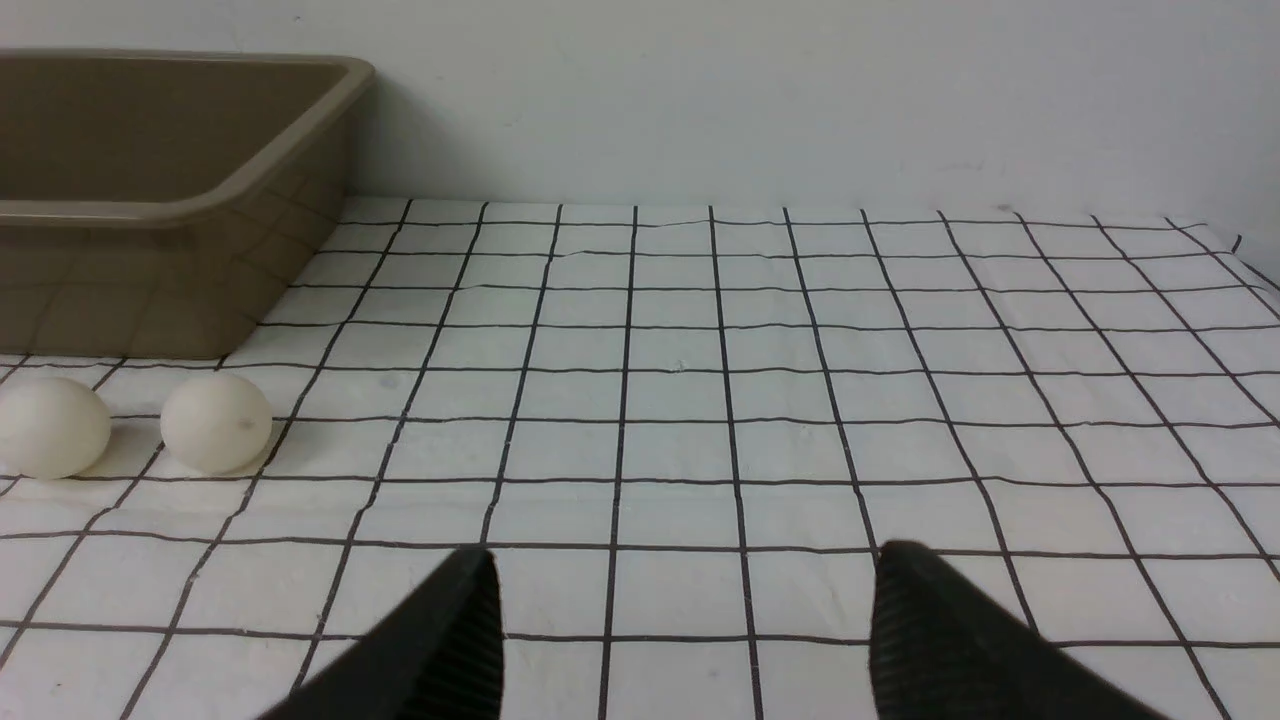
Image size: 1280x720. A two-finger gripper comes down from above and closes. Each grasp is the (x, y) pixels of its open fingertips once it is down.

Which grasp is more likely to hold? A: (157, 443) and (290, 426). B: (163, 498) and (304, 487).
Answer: A

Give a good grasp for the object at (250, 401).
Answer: [[125, 448], [320, 428]]

